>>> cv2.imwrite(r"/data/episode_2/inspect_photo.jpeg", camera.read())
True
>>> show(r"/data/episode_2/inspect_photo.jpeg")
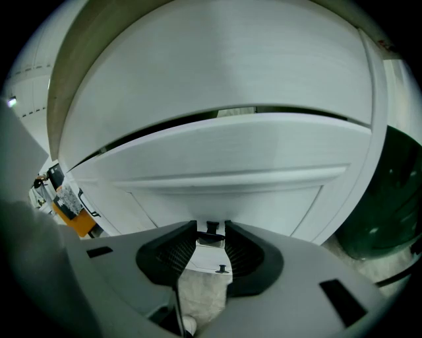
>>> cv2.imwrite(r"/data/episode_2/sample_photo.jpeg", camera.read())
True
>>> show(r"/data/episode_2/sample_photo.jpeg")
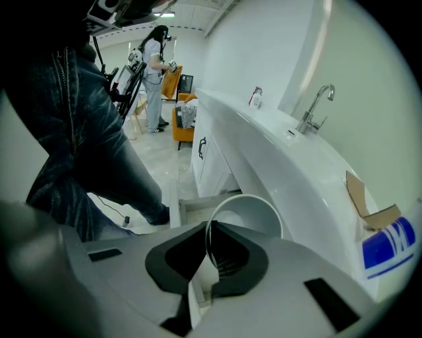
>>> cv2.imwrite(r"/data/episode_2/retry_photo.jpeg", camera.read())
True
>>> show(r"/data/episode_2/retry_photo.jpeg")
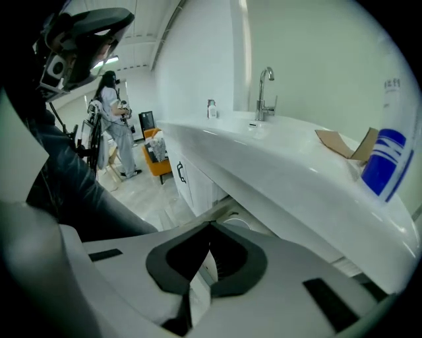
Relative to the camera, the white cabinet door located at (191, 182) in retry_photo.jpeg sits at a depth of four hundred sixty-six millimetres.
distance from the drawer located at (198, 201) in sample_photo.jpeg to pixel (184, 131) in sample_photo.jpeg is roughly one thousand fourteen millimetres
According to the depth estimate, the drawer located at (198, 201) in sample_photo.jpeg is two hundred seventy-one millimetres from the camera.
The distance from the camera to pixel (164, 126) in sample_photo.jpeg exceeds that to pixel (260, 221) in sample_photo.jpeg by one thousand four hundred eighty-three millimetres.
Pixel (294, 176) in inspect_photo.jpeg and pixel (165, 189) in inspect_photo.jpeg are one hundred sixteen millimetres apart.
